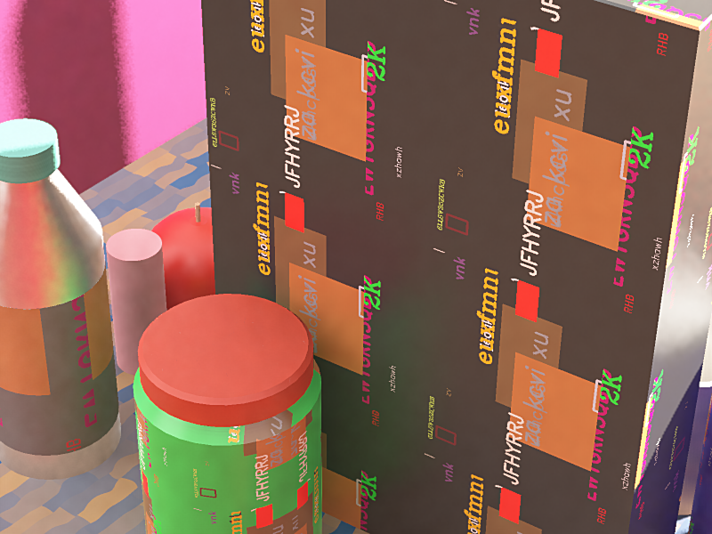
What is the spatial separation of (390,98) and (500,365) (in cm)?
11.5

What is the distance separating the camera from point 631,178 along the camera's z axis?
1.939 ft

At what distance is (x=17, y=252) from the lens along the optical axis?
726 millimetres

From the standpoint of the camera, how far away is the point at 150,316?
2.747ft

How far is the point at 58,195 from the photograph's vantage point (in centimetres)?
73.0

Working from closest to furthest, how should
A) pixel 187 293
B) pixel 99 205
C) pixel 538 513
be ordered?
pixel 538 513, pixel 187 293, pixel 99 205

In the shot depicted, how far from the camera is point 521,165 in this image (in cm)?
61.5

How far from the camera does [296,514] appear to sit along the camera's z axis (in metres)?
0.711

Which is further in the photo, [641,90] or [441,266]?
[441,266]

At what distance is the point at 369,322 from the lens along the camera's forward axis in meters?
0.700

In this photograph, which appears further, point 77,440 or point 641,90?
point 77,440

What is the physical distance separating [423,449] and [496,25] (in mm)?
206

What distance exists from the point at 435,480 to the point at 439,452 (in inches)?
0.64

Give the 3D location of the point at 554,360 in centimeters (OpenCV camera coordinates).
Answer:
(7.5, 3.5, 65.4)

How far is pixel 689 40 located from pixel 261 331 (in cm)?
22.7

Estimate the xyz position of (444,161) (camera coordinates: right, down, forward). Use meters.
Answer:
(0.032, -0.039, 0.634)

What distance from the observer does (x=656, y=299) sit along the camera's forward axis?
2.007ft
